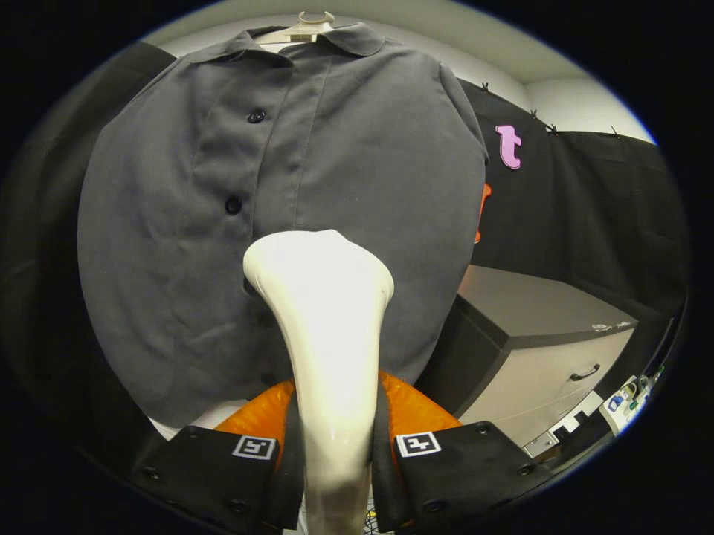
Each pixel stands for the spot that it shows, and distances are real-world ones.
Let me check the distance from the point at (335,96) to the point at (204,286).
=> Close to 0.25 metres.
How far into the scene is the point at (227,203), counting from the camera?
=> Close to 0.19 metres.
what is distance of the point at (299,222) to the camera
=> Its depth is about 0.20 metres.
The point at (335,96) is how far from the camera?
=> Roughly 0.19 metres.
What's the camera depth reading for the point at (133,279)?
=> Close to 0.18 metres.
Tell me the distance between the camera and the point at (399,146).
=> The camera is 0.21 metres from the point at (399,146).
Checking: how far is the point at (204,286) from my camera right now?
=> Depth: 0.19 metres.
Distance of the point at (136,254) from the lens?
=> Looks like 0.17 metres.
